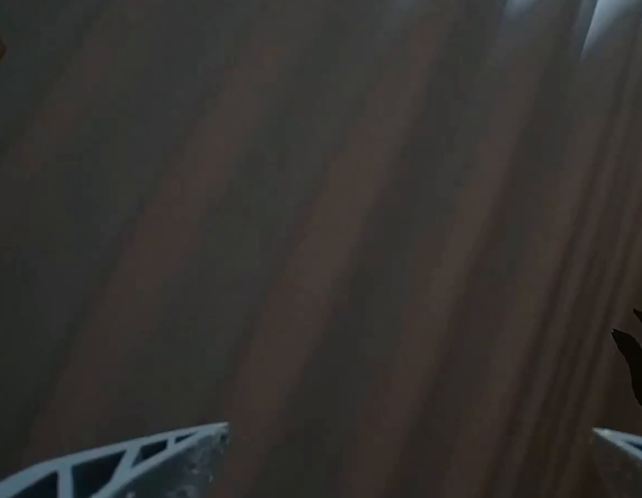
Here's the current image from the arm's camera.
viewer distance to pixel x=613, y=7:
120 centimetres.
pixel x=0, y=153 distance to camera:
86 centimetres.
estimated 3D distance, pixel x=534, y=220 to pixel x=516, y=349:
26 centimetres.
